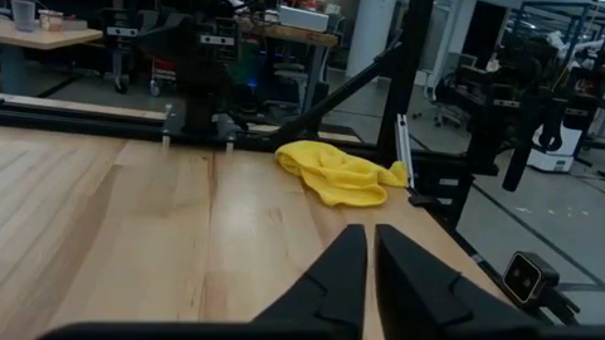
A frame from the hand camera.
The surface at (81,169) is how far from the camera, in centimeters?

59.0 cm.

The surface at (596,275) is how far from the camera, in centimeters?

219.5 cm.

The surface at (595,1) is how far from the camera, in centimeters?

429.6 cm.

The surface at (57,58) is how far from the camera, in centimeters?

410.1 cm.

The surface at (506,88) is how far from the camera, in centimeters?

89.8 cm.

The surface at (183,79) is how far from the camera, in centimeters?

69.4 cm.

